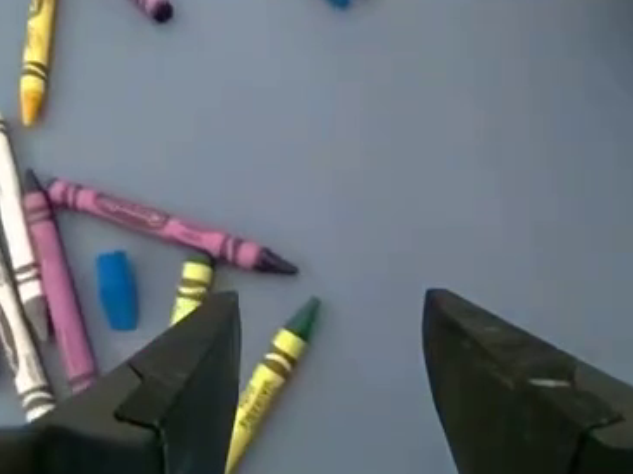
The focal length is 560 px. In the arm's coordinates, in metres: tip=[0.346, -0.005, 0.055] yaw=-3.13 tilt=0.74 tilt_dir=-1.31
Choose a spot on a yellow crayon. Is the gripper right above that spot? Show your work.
Yellow crayon: pixel (267, 374)
Where the gripper would land: (360, 363)
Error right in the image ≈ -0.028 m
Error up in the image ≈ -0.003 m
Image right, in the arm's axes = (cos(yaw), sin(yaw)) = (cos(-3.13), sin(-3.13)) = (-1.000, -0.012)
Image up, in the arm's axes = (-sin(yaw), cos(yaw)) = (0.012, -1.000)
Move = error right × image right + error up × image up = -0.028 × (-1.000, -0.012) + (-0.003) × (0.012, -1.000) = (0.028, 0.003) m
New position = tip + move = (0.346, -0.005) + (0.028, 0.003) = (0.374, -0.002) m
Length of the move = √(0.028² + 0.003²) = 0.028 m
Lined up (within 0.02 m)? 0.028 ≥ 0.02, so no
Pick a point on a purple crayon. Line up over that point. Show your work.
Purple crayon: pixel (166, 227)
Where the gripper would land: (360, 363)
Error right in the image ≈ -0.059 m
Error up in the image ≈ 0.044 m
Image right, in the arm's axes = (cos(yaw), sin(yaw)) = (cos(-3.13), sin(-3.13)) = (-1.000, -0.012)
Image up, in the arm's axes = (-sin(yaw), cos(yaw)) = (0.012, -1.000)
Move = error right × image right + error up × image up = -0.059 × (-1.000, -0.012) + 0.044 × (0.012, -1.000) = (0.060, -0.043) m
New position = tip + move = (0.346, -0.005) + (0.060, -0.043) = (0.406, -0.048) m
Length of the move = √(0.060² + (-0.043)²) = 0.074 m
Lined up before moving (within 0.02 m)? 0.074 ≥ 0.02, so no
